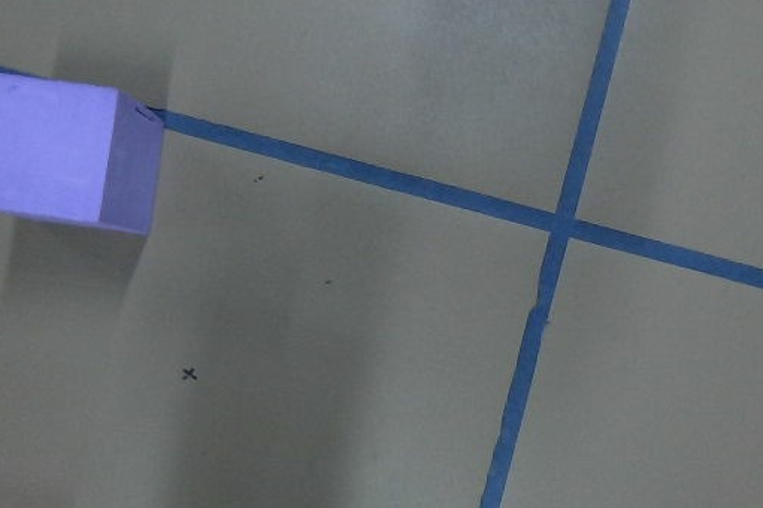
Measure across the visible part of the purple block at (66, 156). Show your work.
True size ~ 6.1 cm
Edge pixels: (57, 222), (77, 84)
Size in pixels = sqrt((77 - 57)**2 + (222 - 84)**2) = 139 px
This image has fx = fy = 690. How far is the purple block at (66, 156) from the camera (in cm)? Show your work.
Distance = focal length * true size / size in pixels = 690 * 6.1 / 139 = 30.3 cm
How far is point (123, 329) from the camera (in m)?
0.35
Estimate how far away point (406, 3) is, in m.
0.36
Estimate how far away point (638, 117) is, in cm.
36.2
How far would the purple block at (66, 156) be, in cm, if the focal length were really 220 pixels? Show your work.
Distance = focal length * true size / size in pixels = 220 * 6.1 / 139 = 9.7 cm
